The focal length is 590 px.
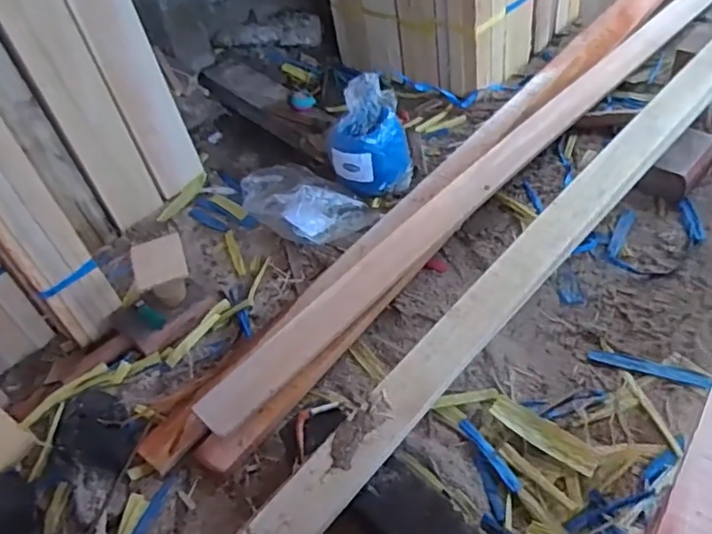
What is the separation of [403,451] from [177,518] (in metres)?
0.359

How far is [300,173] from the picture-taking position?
1.450 meters

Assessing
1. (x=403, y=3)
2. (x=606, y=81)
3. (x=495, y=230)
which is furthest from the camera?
(x=403, y=3)

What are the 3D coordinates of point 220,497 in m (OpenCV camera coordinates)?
(-0.209, 0.358, 0.923)

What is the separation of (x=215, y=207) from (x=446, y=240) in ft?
1.997

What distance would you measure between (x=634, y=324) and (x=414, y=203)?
19.51 inches

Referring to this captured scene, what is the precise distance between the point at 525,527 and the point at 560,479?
0.090m

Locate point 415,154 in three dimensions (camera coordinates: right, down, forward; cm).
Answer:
(14.8, -27.5, 145.6)

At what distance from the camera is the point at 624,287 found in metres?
1.092

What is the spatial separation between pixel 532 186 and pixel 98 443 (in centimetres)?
99.0

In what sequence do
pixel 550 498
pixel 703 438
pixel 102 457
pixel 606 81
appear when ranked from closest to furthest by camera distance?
pixel 703 438 < pixel 550 498 < pixel 102 457 < pixel 606 81

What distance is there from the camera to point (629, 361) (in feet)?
3.276

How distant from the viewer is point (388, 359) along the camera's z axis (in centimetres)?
105.9

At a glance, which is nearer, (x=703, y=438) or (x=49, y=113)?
(x=703, y=438)

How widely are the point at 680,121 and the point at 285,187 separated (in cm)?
86.2

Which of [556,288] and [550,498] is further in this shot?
[556,288]

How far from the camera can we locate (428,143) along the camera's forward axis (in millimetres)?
1461

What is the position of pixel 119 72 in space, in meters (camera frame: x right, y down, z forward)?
(-0.490, -0.405, 1.265)

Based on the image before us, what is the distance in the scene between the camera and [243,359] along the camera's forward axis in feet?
3.496

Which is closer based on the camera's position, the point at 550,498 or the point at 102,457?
the point at 550,498

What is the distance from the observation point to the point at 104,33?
3.978 ft

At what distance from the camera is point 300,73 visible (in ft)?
5.899

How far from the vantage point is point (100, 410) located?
3.524ft
